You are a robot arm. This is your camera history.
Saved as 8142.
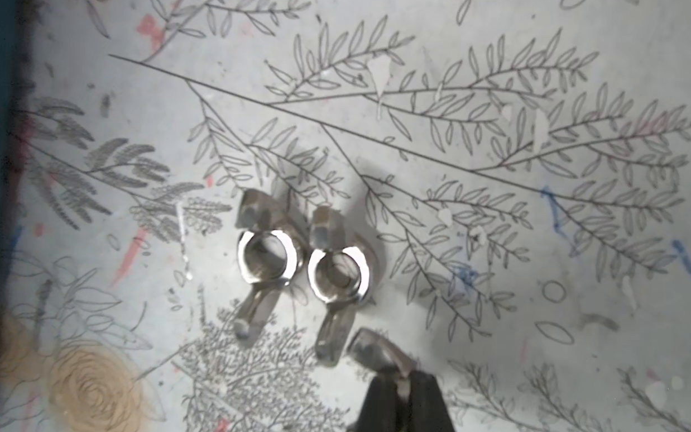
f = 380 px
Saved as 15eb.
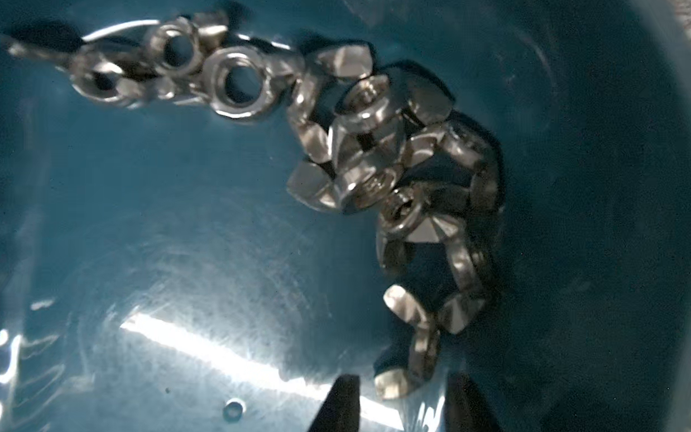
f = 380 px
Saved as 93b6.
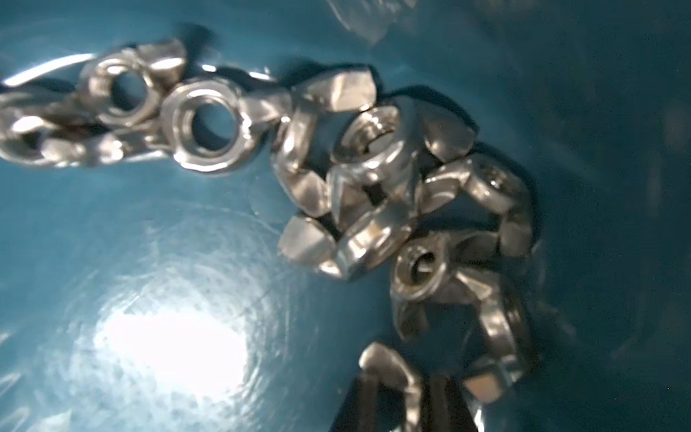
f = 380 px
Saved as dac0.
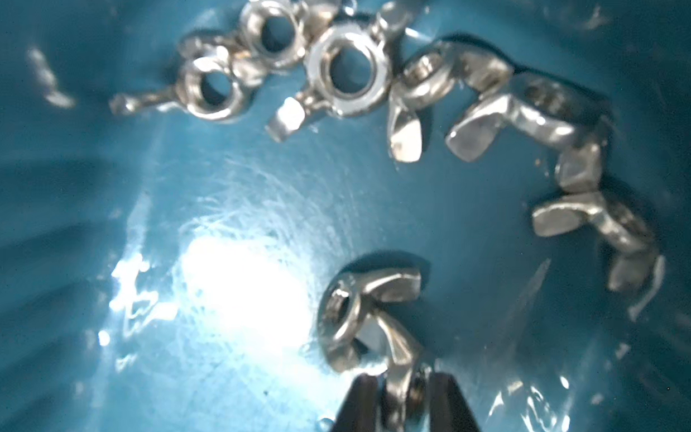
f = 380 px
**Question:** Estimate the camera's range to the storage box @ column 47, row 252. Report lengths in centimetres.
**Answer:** 10.3

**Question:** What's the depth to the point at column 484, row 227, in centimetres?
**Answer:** 9.3

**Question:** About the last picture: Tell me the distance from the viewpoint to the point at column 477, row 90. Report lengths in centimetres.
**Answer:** 8.3

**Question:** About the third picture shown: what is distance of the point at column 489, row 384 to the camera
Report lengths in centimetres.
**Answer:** 9.3

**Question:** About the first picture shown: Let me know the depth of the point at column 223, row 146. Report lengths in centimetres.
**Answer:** 11.7

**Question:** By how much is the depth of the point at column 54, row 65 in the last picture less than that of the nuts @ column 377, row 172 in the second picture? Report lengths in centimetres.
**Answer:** 2.2

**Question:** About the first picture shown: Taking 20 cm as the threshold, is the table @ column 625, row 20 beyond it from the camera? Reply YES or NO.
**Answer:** NO

